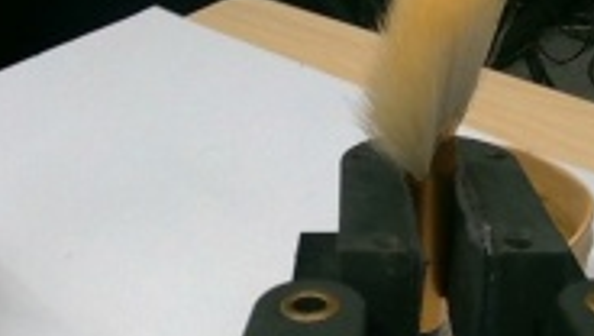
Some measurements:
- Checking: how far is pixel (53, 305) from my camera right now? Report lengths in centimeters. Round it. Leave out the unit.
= 37
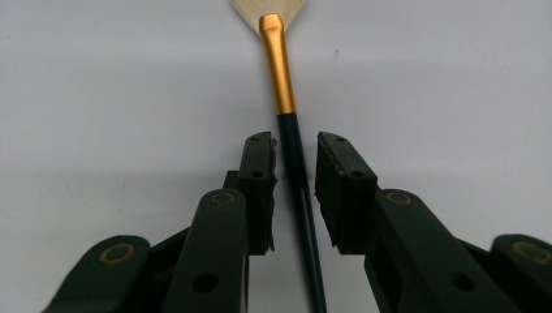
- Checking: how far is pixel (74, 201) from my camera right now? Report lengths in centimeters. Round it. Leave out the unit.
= 11
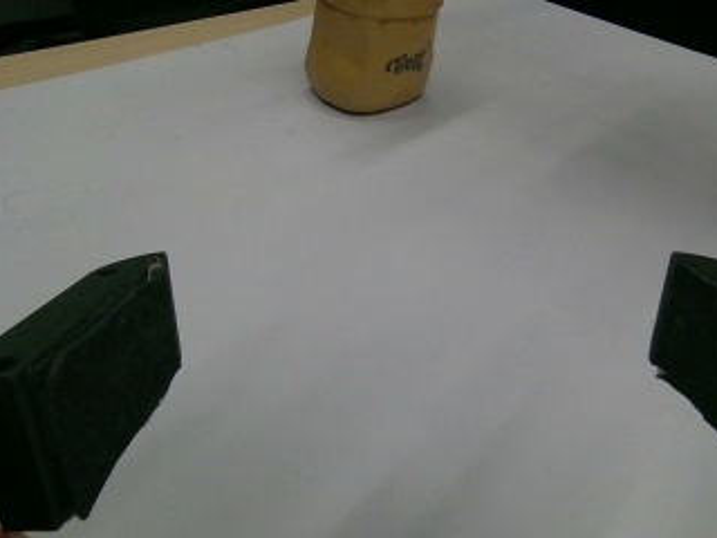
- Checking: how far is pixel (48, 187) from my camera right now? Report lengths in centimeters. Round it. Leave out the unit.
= 24
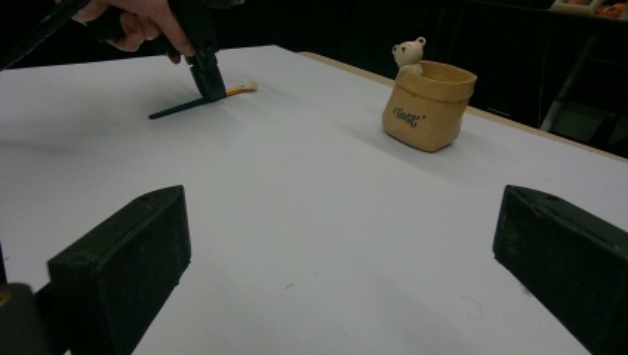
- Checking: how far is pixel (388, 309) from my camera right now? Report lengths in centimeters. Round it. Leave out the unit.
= 18
